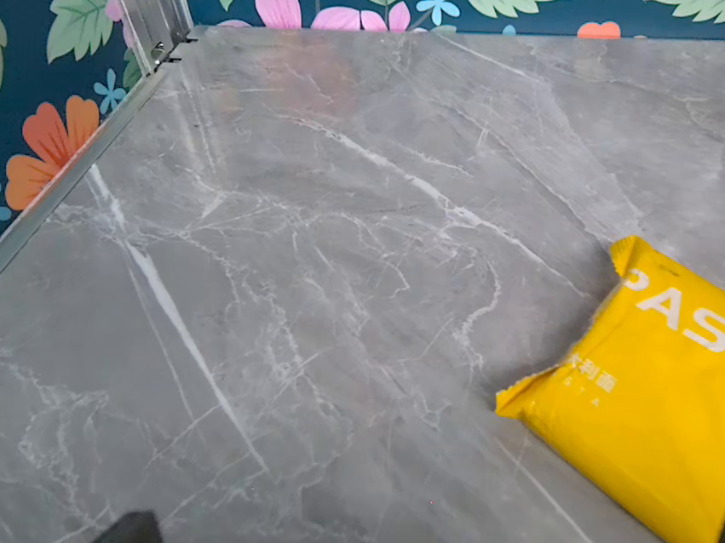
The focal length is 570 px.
The spot at 376,190 — depth? Answer: 29.8 cm
The spot at 474,103 — depth? Answer: 34.1 cm
The spot at 310,185 — depth? Answer: 30.7 cm
